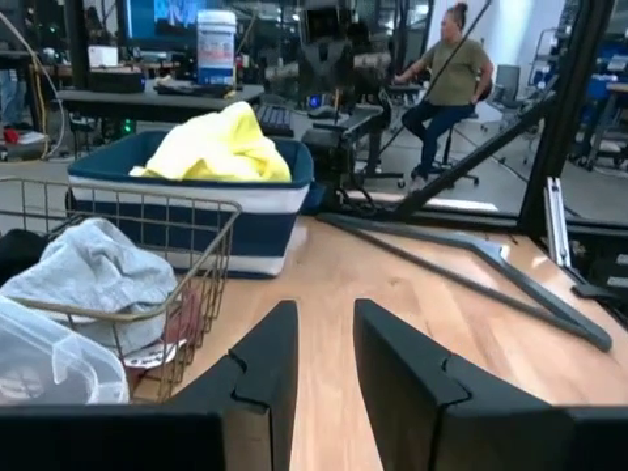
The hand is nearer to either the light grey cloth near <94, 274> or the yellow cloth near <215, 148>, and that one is the light grey cloth.
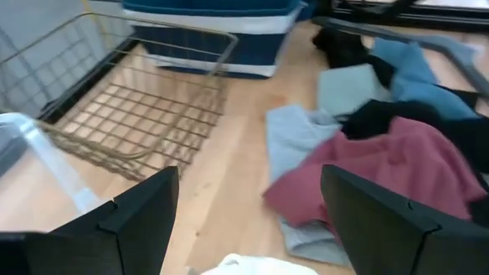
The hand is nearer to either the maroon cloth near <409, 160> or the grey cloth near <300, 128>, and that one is the maroon cloth.
